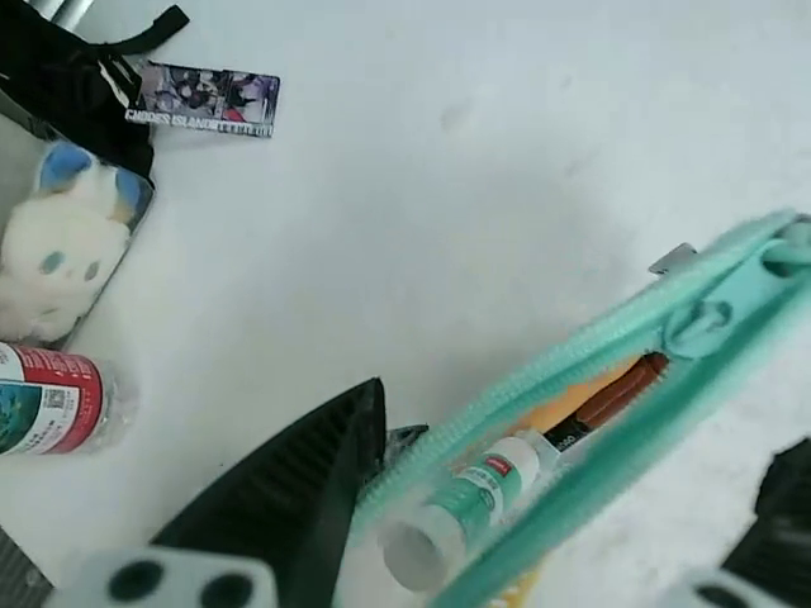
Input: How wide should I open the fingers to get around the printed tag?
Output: 0.046 m
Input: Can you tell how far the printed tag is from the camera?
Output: 0.395 m
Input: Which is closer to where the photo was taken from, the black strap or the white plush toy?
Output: the white plush toy
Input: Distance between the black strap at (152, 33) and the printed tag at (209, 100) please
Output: 0.105 m
